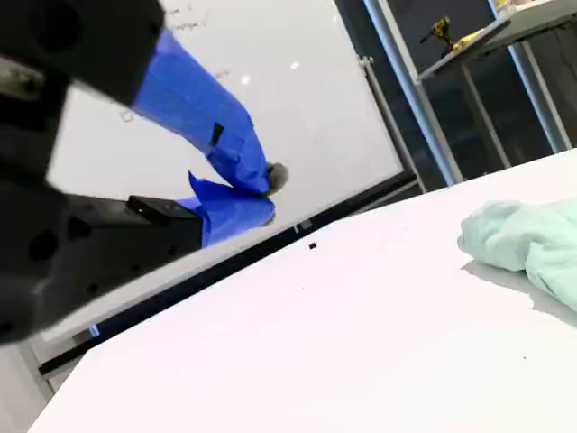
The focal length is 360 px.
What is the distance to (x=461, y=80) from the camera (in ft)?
4.979

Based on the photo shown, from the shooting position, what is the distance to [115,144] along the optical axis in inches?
30.03

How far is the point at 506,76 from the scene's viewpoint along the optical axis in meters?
1.536

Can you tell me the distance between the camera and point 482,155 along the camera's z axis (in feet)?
5.079

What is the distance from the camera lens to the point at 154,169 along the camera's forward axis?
78.7 centimetres

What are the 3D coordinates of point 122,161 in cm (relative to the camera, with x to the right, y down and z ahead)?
(-36.7, -13.1, 76.7)

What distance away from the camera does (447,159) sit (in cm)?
149.4

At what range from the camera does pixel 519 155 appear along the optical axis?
1559mm

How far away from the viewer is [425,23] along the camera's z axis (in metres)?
1.450

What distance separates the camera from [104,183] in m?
0.754
